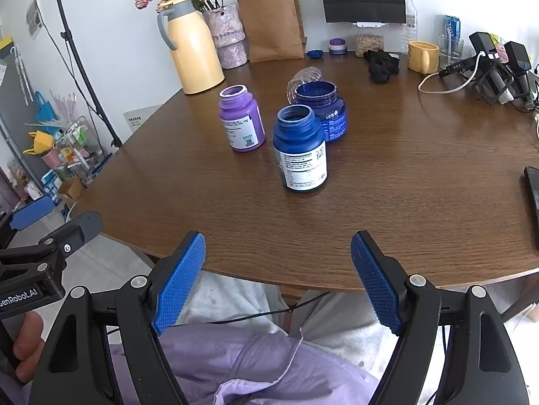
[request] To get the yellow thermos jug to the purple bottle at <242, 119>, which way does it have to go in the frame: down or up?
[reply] down
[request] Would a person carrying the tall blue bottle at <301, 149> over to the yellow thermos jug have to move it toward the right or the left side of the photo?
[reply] left
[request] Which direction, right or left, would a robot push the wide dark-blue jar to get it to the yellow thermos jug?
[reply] left
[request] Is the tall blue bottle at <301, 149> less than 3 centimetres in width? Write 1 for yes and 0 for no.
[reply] 0
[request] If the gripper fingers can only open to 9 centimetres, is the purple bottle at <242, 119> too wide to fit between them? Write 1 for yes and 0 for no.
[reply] 0
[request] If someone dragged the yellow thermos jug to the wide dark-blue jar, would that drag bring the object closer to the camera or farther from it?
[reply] closer
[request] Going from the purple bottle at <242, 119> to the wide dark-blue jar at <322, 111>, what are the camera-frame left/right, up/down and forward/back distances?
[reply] right: 11.9 centimetres, then up: 0.7 centimetres, then back: 2.2 centimetres
